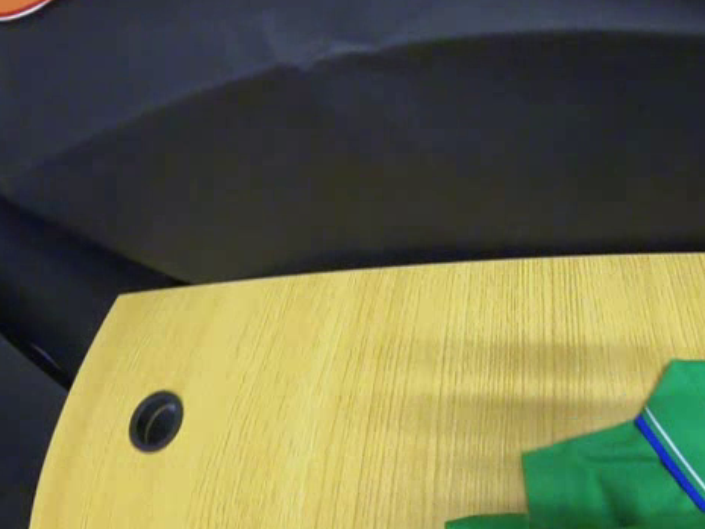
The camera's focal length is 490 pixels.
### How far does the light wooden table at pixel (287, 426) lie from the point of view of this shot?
274 millimetres

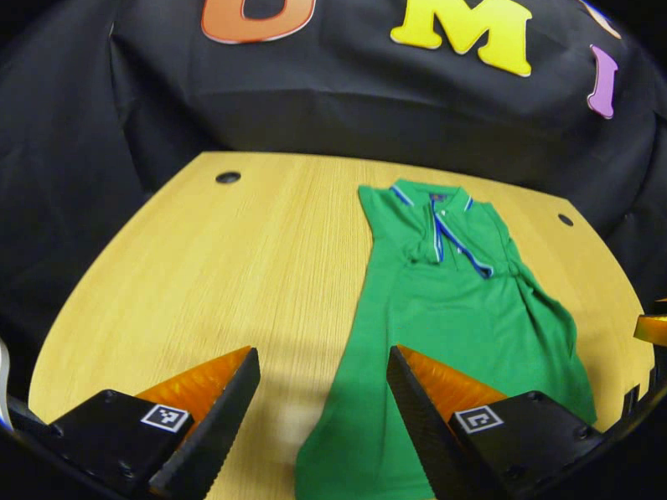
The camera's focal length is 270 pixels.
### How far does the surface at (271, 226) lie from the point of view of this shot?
389 millimetres

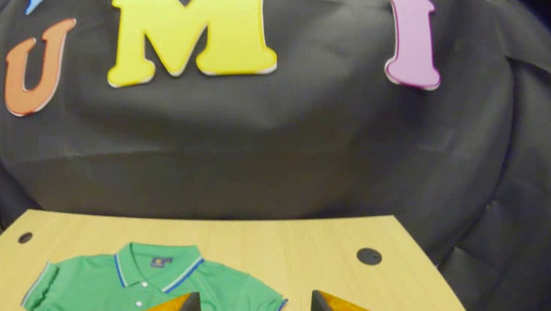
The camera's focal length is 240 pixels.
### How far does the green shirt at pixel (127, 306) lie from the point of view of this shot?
243 millimetres

